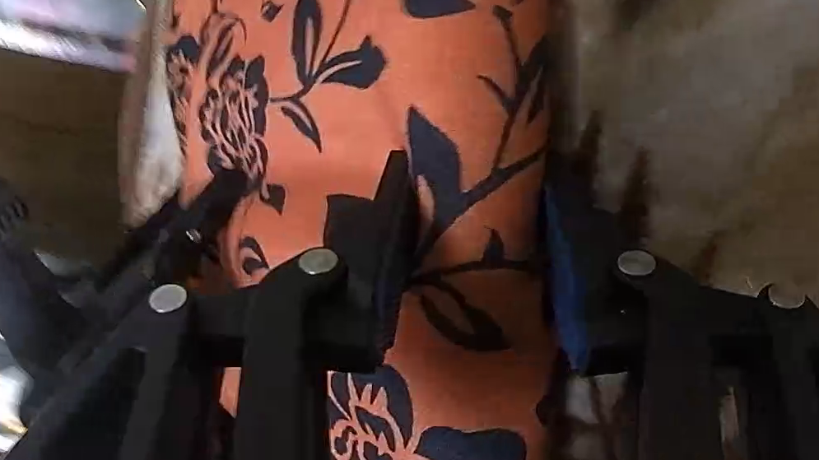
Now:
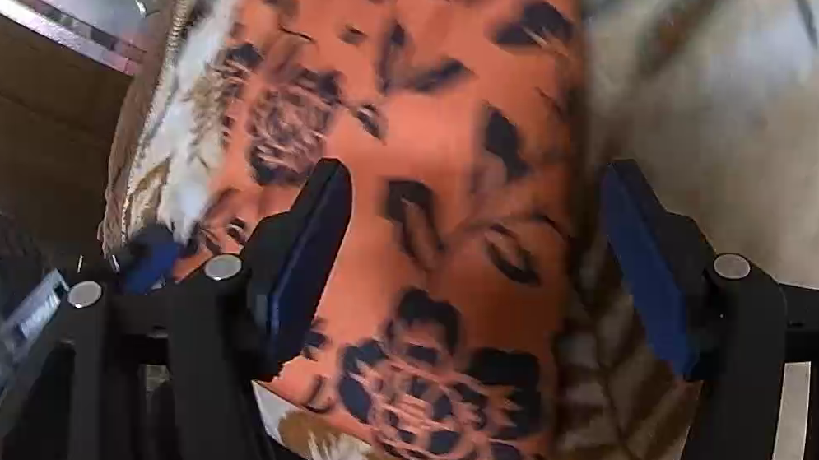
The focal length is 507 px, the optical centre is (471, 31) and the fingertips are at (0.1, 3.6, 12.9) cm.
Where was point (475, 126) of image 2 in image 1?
[405, 121]
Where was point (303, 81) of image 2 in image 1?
[237, 73]
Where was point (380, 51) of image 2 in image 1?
[296, 28]
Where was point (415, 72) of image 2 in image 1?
[329, 52]
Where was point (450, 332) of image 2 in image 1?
[400, 403]
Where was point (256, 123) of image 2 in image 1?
[206, 125]
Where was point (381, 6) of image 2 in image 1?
out of view
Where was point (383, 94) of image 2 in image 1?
[303, 83]
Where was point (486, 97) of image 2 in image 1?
[408, 82]
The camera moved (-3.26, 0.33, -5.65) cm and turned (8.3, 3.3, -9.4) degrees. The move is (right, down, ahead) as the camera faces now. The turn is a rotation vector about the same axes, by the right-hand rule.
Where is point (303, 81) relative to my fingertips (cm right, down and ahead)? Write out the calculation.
In image 1: (237, 73)
Lens distortion: too large to triangulate
Depth ≈ 25.4 cm
Right of the camera ≈ -8.8 cm
Down from the camera ≈ 2.6 cm
Offset = (right, down, depth) - fingertips = (-8.8, 2.6, 25.4) - (0.1, 3.6, 12.9) = (-8.9, -1.0, 12.5) cm
Is that point where the fingertips would close? no
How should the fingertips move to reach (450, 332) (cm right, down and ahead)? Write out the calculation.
In image 1: (400, 403)
Lens distortion: too large to triangulate
Depth ≈ 13.7 cm
Right of the camera ≈ -0.6 cm
Down from the camera ≈ 9.3 cm
Offset = (right, down, depth) - fingertips = (-0.6, 9.3, 13.7) - (0.1, 3.6, 12.9) = (-0.7, 5.7, 0.8) cm
Is that point where the fingertips would close? no
